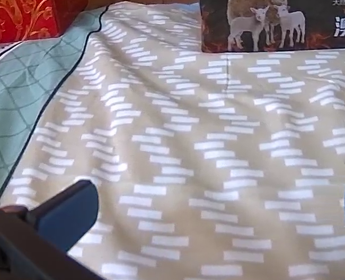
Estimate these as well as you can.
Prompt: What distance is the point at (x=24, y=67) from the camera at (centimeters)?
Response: around 31 centimeters

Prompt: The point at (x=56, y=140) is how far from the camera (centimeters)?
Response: around 23 centimeters

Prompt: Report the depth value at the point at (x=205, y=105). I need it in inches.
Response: around 9 inches

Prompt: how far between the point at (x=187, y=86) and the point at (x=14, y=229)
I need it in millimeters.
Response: around 184 millimeters

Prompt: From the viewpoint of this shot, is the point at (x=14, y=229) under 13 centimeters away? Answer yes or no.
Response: yes

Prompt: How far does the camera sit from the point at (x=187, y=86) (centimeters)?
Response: around 26 centimeters

